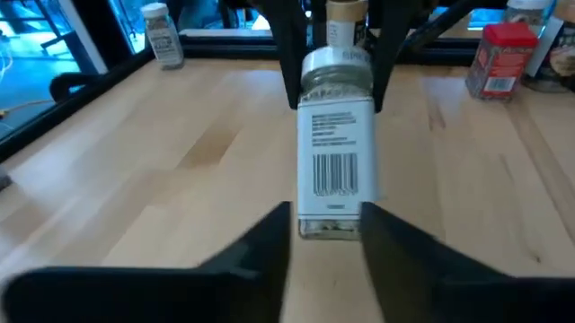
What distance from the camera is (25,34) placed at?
3614mm

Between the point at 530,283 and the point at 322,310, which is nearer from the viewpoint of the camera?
the point at 530,283

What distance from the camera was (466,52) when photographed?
0.461 m

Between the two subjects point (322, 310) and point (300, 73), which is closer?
point (300, 73)

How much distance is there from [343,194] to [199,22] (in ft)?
8.193

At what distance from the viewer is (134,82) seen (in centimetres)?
52.3

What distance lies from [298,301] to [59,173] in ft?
1.074

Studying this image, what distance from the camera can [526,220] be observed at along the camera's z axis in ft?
0.805

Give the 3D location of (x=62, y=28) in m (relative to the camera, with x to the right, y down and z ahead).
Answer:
(-2.688, -1.614, 3.398)

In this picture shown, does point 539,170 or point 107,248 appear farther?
point 539,170

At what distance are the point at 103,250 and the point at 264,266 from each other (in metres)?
0.261

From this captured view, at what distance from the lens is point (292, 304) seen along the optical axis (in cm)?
21.0

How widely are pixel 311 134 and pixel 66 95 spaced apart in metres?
0.511

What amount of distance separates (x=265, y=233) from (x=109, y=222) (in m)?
0.270

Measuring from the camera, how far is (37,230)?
0.283 metres

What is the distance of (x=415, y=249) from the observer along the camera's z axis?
0.068 meters

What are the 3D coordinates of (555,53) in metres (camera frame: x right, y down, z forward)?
(0.328, -0.138, 0.356)

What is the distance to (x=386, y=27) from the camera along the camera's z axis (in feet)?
0.506

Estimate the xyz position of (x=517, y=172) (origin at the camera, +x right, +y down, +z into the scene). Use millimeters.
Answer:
(226, 8, 286)

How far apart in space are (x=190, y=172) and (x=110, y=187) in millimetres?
90

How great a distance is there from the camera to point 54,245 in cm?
26.7

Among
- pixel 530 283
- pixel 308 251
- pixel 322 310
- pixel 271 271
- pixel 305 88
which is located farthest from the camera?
pixel 308 251

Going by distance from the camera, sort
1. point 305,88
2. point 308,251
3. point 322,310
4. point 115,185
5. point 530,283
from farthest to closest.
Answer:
point 115,185 > point 308,251 > point 322,310 > point 305,88 > point 530,283
